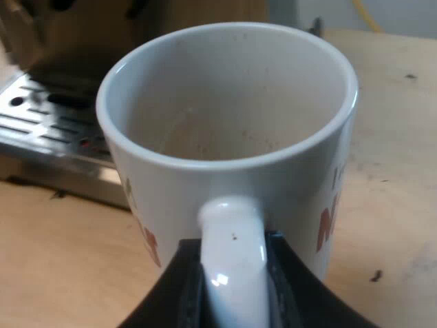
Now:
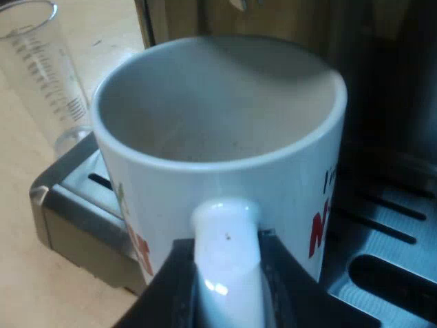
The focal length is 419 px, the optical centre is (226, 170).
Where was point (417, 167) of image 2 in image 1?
hidden
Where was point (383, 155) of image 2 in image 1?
hidden
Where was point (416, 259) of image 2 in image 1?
hidden
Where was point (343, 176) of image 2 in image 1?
hidden
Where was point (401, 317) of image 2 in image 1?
hidden
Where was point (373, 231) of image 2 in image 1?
hidden
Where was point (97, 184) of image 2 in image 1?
out of view
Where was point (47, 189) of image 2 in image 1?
out of view
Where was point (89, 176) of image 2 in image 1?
out of view
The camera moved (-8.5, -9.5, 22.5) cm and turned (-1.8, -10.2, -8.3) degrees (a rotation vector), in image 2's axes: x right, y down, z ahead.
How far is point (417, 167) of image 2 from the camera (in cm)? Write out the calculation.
Same point in image 1: hidden, so can't triangulate
Depth by eye ~ 22.8 cm
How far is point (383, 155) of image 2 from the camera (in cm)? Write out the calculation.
Same point in image 1: hidden, so can't triangulate
Depth by eye ~ 23.5 cm
